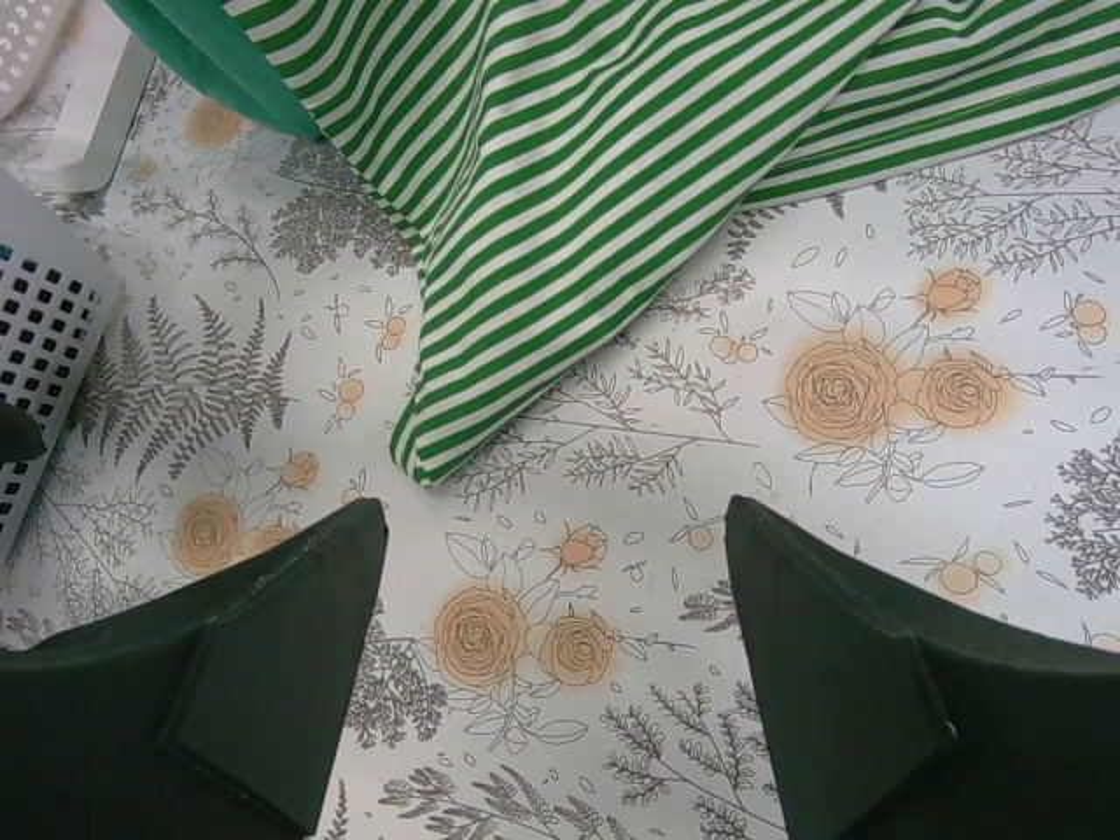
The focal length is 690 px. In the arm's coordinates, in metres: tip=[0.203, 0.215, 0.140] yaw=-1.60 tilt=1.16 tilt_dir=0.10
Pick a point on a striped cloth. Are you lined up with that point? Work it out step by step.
Striped cloth: at (553, 149)
Where the gripper would land if it went straight down: (654, 559)
Error right in the picture ≈ -0.025 m
Error up in the picture ≈ 0.152 m
Picture right, in the arm's axes = (cos(yaw), sin(yaw)) = (cos(-1.60), sin(-1.60)) = (-0.029, -1.000)
Picture up, in the arm's axes = (-sin(yaw), cos(yaw)) = (1.000, -0.029)
Move = error right × picture right + error up × picture up = -0.025 × (-0.029, -1.000) + 0.152 × (1.000, -0.029) = (0.153, 0.021) m
Target = tip + move = (0.203, 0.215) + (0.153, 0.021) = (0.356, 0.236) m
Distance to move = √(0.153² + 0.021²) = 0.154 m
Lined up (within 0.02 m)? 0.154 ≥ 0.02, so no
